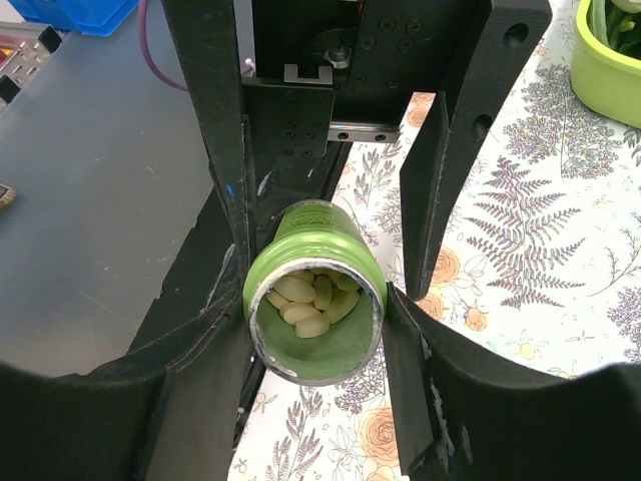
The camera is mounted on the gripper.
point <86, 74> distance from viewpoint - 56.5cm.
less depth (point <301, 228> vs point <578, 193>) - Point <301, 228>.
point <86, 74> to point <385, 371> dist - 58.0cm.
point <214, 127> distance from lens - 14.2cm.
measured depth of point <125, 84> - 53.8cm.
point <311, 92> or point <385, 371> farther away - Point <385, 371>.
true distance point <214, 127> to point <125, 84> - 49.2cm.
